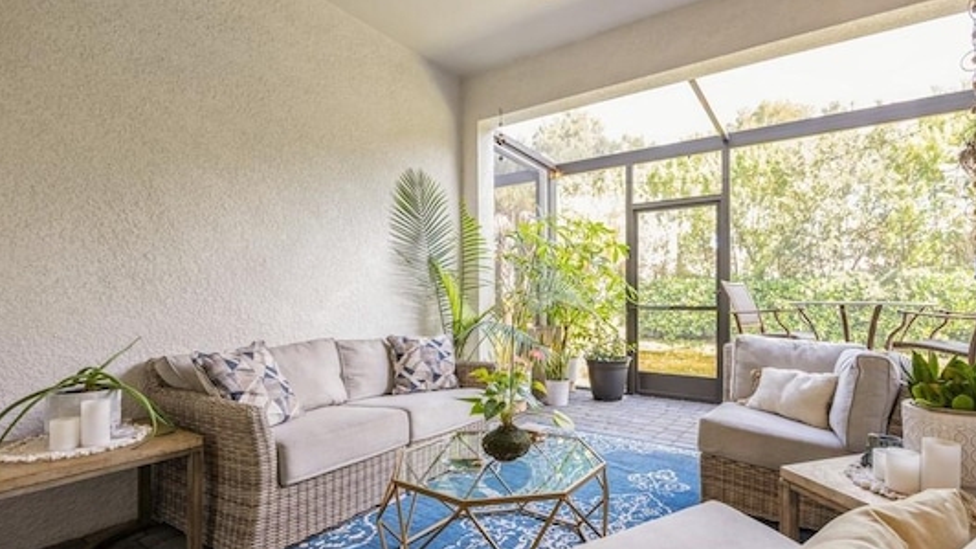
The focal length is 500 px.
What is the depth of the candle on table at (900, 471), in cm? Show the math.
Edge pixels: (902, 448), (902, 495)
Actual span ~ 13.5 cm
Apparent span = 495 - 448 = 47 px
Distance = focal length * actual span / apparent span = 500 * 13.5 / 47 = 143.6 cm
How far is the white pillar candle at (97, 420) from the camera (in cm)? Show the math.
Edge pixels: (95, 399), (95, 448)
Actual span ~ 19.2 cm
Apparent span = 448 - 399 = 49 px
Distance = focal length * actual span / apparent span = 500 * 19.2 / 49 = 195.9 cm
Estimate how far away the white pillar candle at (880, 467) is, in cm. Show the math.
Edge pixels: (880, 447), (879, 481)
Actual span ~ 10.5 cm
Apparent span = sqrt((880 - 879)**2 + (481 - 447)**2) = 34 px
Distance = focal length * actual span / apparent span = 500 * 10.5 / 34 = 154.4 cm
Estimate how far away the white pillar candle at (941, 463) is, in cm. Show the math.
Edge pixels: (937, 437), (937, 489)
Actual span ~ 14.1 cm
Apparent span = 489 - 437 = 52 px
Distance = focal length * actual span / apparent span = 500 * 14.1 / 52 = 135.6 cm
